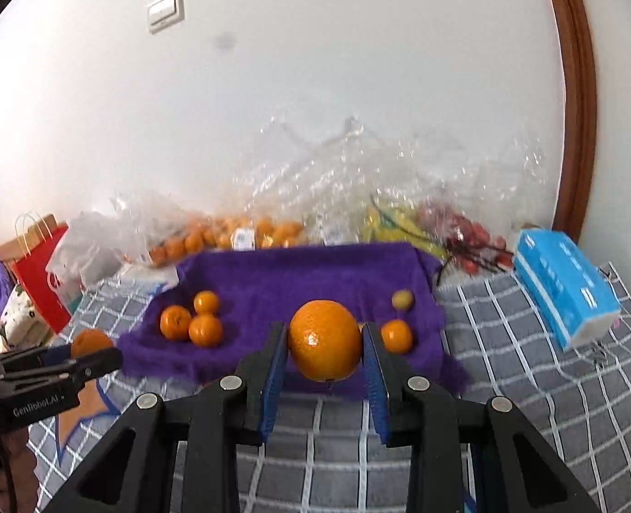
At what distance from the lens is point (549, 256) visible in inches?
9.67

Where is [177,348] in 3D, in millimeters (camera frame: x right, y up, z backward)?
(-168, -111, -299)

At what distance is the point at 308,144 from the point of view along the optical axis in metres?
0.433

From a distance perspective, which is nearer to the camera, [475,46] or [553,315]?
[553,315]

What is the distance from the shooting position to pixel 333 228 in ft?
1.393

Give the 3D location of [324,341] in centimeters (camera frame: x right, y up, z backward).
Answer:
(0.3, -3.2, -10.3)

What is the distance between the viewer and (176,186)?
1.801 feet

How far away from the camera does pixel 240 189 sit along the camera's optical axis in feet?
1.528

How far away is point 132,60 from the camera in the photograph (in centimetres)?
39.7

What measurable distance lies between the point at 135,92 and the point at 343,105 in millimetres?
448

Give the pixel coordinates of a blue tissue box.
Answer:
(566,286)

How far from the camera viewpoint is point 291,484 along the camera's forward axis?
166 millimetres

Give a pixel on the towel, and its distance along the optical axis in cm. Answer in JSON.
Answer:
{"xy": [301, 277], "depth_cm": 39.7}

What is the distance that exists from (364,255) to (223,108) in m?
0.369

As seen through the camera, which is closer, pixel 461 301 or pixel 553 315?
pixel 553 315

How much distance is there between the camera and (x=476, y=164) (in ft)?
1.412

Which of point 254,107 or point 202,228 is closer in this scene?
point 254,107

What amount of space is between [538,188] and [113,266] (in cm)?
98.0

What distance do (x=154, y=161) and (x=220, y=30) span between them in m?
0.311
